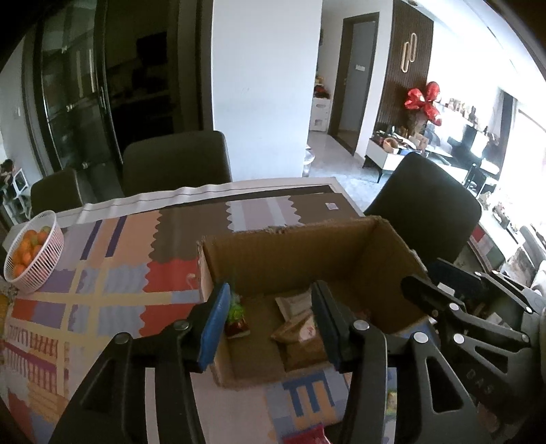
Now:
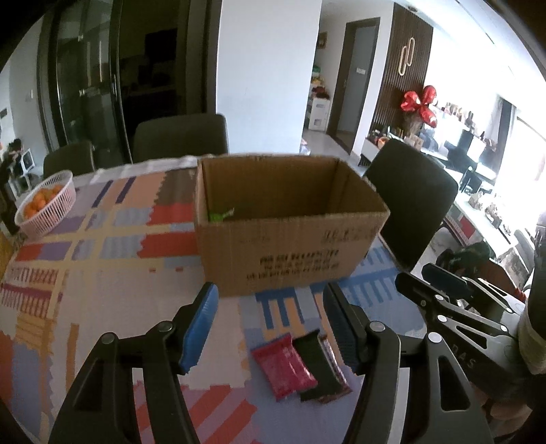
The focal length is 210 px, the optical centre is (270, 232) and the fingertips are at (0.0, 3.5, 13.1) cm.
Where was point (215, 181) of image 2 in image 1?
[222, 260]
